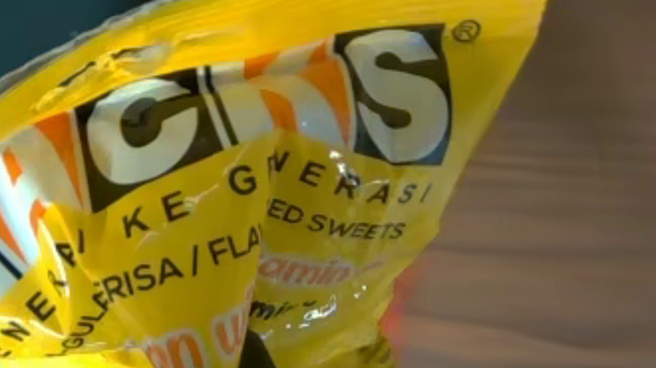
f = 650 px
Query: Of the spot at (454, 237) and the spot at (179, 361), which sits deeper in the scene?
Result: The spot at (454, 237)
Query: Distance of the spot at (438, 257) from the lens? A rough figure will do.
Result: About 284 mm
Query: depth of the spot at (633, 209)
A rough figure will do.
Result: About 283 mm
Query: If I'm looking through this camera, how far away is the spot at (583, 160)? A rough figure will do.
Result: About 282 mm
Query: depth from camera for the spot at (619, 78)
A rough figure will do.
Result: About 279 mm
